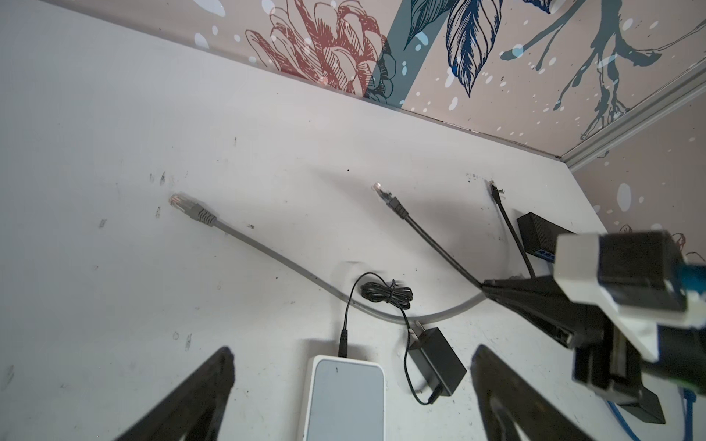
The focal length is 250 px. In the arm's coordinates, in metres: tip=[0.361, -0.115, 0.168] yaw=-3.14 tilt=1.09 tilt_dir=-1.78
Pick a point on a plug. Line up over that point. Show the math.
Plug: at (435, 357)
Going straight down, the gripper lands at: (280, 375)
Gap right in the image ≈ 0.148 m
Gap up in the image ≈ 0.015 m
Image right, in the arm's axes = (cos(yaw), sin(yaw)) = (cos(-3.14), sin(-3.14)) = (-1.000, -0.002)
Image up, in the arm's axes = (-sin(yaw), cos(yaw)) = (0.002, -1.000)
Move = gap right × image right + gap up × image up = 0.148 × (-1.000, -0.002) + 0.015 × (0.002, -1.000) = (-0.148, -0.015) m
New position = tip + move = (0.361, -0.115) + (-0.148, -0.015) = (0.213, -0.130) m
Distance to move = √((-0.148)² + (-0.015)²) = 0.149 m
Lined up already (within 0.02 m)? 0.149 ≥ 0.02, so no
